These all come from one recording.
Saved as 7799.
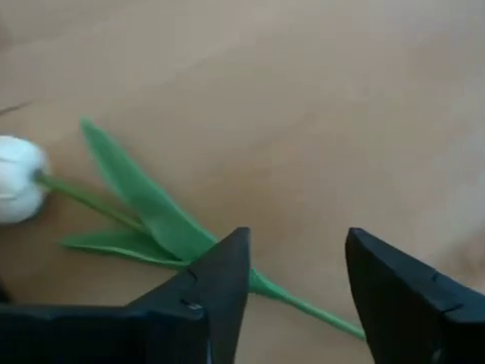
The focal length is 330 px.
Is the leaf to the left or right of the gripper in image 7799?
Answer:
Left
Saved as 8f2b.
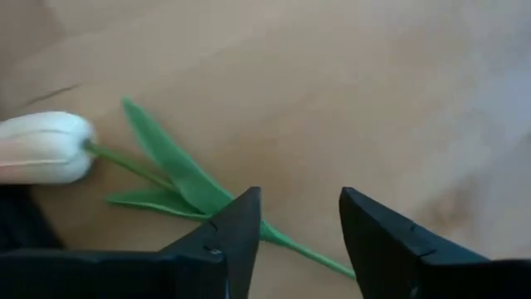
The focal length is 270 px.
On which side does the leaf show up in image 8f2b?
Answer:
Left
